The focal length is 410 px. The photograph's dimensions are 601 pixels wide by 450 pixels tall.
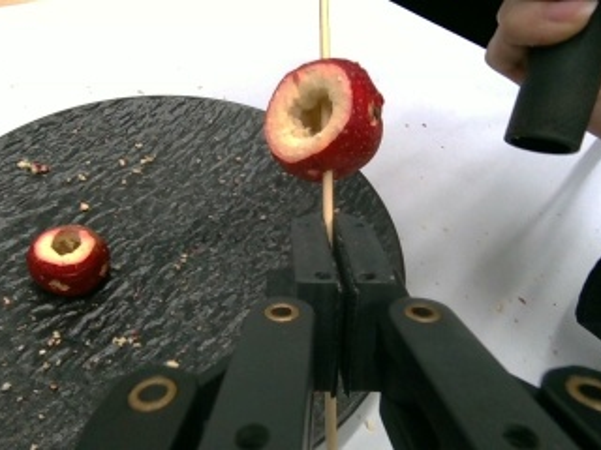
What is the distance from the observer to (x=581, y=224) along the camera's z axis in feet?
0.880

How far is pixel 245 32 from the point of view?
370mm

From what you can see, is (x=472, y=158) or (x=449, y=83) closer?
(x=472, y=158)

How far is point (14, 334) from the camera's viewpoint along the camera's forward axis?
0.471 ft

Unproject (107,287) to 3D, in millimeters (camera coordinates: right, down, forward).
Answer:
(-81, 27, 167)

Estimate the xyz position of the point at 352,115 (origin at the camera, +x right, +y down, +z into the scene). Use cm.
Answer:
(1.0, -2.2, 8.1)

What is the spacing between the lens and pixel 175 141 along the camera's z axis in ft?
0.753

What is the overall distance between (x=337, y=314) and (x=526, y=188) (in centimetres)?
25.6

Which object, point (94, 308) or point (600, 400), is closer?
point (600, 400)

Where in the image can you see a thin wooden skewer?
(325, 201)

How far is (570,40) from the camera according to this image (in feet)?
0.435

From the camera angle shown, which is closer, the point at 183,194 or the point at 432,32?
the point at 183,194

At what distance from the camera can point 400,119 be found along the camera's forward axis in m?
0.315

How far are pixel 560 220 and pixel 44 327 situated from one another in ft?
0.958

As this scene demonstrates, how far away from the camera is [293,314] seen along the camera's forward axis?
0.070 m

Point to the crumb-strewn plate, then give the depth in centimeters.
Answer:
[169, 160], 22.2 centimeters

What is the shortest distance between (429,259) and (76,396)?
0.577ft

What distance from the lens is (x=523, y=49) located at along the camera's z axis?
0.144m

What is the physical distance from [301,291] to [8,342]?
0.415ft
